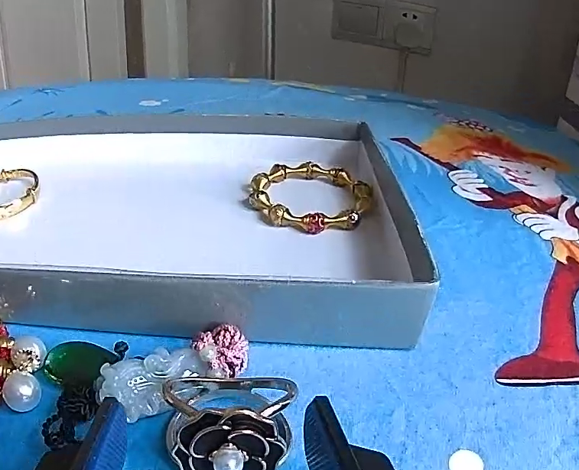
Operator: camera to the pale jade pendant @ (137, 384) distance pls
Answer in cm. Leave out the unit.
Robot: 13.3
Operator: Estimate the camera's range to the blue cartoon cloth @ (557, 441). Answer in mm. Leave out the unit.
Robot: 141
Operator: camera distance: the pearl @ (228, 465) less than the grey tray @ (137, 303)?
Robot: yes
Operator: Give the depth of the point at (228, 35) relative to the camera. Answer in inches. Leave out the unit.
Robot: 31.8
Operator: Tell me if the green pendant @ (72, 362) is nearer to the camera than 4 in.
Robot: no
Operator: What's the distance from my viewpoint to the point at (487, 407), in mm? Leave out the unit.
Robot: 153
